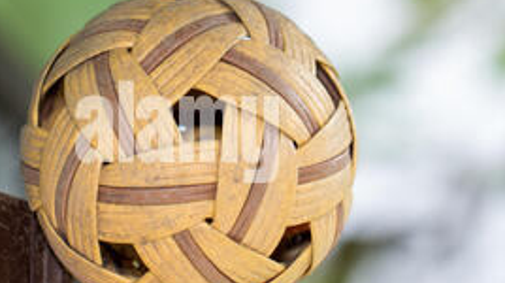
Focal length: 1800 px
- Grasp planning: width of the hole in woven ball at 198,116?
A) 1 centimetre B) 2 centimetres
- B)
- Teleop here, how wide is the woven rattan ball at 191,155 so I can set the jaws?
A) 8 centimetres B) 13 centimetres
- B)
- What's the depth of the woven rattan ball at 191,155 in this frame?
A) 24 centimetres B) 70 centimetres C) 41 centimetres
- B)
